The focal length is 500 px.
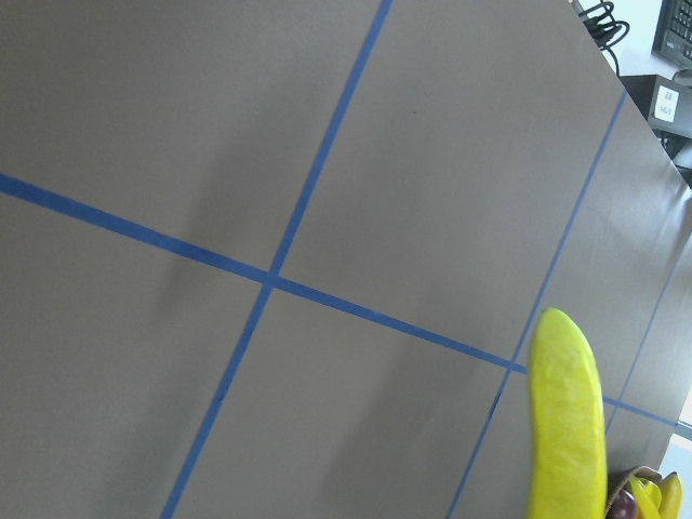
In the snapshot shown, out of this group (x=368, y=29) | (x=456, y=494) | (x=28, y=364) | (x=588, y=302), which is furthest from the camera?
(x=588, y=302)

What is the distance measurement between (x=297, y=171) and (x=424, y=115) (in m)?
0.14

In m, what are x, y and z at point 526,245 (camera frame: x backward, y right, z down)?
(-0.611, 0.219, -0.019)

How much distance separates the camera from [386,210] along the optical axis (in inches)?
18.07

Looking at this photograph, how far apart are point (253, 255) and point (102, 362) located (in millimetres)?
128

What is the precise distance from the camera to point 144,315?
1.137 feet

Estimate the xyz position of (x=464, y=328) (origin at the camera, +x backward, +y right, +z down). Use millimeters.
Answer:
(-573, 135, 76)

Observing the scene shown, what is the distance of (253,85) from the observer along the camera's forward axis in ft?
1.17

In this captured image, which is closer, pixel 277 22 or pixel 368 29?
pixel 277 22

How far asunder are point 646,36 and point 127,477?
1016 mm

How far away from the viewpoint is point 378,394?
511 millimetres

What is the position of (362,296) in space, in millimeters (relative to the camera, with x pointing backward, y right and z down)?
(-466, 16, 33)

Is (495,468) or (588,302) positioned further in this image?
(588,302)

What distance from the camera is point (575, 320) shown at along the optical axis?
73.5 cm

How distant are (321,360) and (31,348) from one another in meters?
0.23

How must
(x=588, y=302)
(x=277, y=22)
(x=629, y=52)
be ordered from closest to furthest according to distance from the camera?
1. (x=277, y=22)
2. (x=588, y=302)
3. (x=629, y=52)

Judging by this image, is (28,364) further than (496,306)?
No

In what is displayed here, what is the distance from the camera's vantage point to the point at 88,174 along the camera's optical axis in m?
0.31

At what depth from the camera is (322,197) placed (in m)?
0.41

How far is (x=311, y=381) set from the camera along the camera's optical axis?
0.45 m

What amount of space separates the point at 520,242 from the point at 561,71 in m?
0.20

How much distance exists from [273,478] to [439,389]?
0.22 m

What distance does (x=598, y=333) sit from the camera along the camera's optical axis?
0.79 metres
